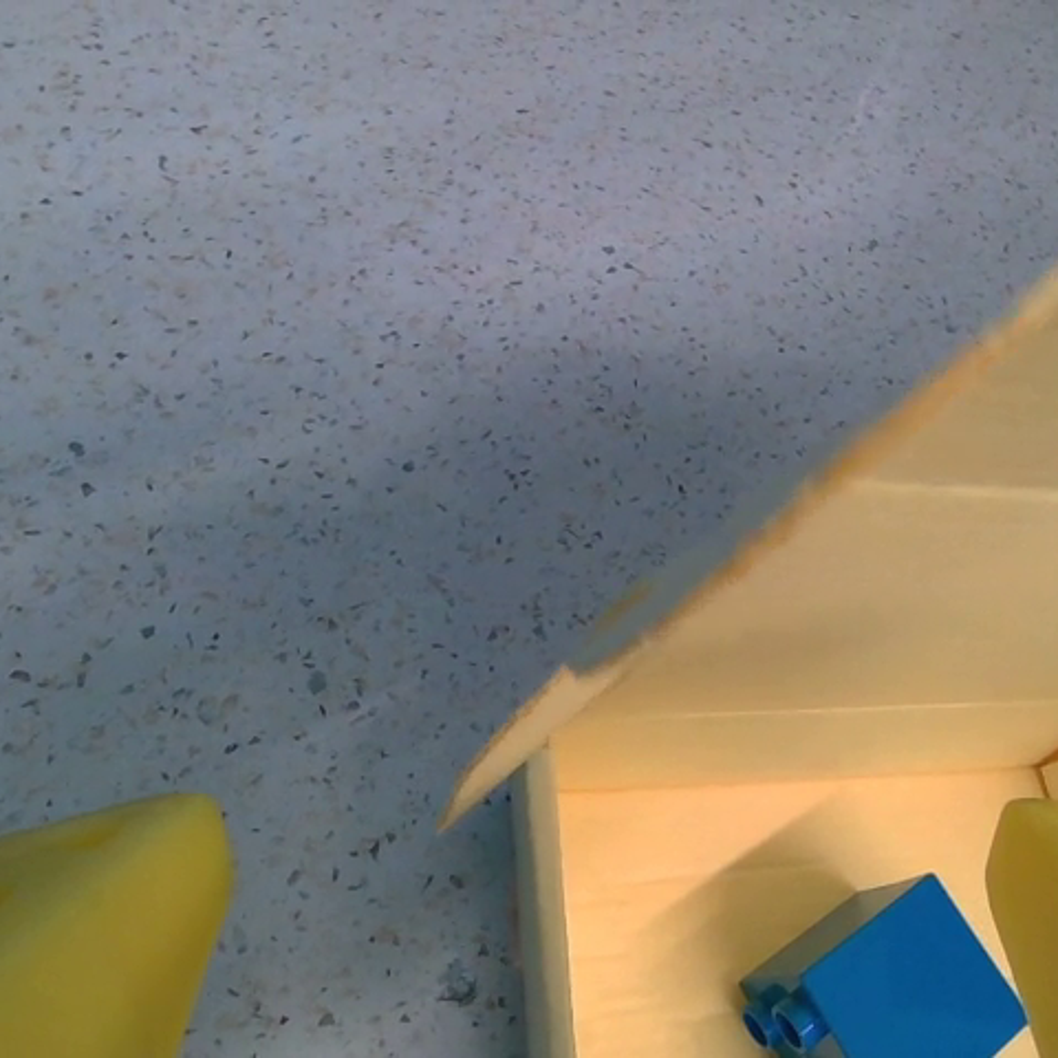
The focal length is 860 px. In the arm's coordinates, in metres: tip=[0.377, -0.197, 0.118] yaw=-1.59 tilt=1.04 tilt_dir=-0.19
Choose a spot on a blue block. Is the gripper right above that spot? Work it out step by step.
Blue block: pixel (891, 979)
Where the gripper would land: (475, 938)
Gap right in the image ≈ 0.077 m
Gap up in the image ≈ -0.008 m
Image right, in the arm's axes = (cos(yaw), sin(yaw)) = (cos(-1.59), sin(-1.59)) = (-0.019, -1.000)
Image up, in the arm's axes = (-sin(yaw), cos(yaw)) = (1.000, -0.019)
Move = gap right × image right + gap up × image up = 0.077 × (-0.019, -1.000) + (-0.008) × (1.000, -0.019) = (-0.009, -0.077) m
New position = tip + move = (0.377, -0.197) + (-0.009, -0.077) = (0.368, -0.274) m
Length of the move = √((-0.009)² + (-0.077)²) = 0.078 m
Lined up (within 0.02 m)? 0.078 ≥ 0.02, so no
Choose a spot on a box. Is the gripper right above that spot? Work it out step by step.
Box: pixel (926, 638)
Where the gripper would land: (475, 938)
Gap right in the image ≈ 0.058 m
Gap up in the image ≈ 0.038 m
Image right, in the arm's axes = (cos(yaw), sin(yaw)) = (cos(-1.59), sin(-1.59)) = (-0.019, -1.000)
Image up, in the arm's axes = (-sin(yaw), cos(yaw)) = (1.000, -0.019)
Move = gap right × image right + gap up × image up = 0.058 × (-0.019, -1.000) + 0.038 × (1.000, -0.019) = (0.037, -0.059) m
New position = tip + move = (0.377, -0.197) + (0.037, -0.059) = (0.414, -0.256) m
Length of the move = √(0.037² + (-0.059)²) = 0.070 m
Lined up (within 0.02 m)? 0.070 ≥ 0.02, so no
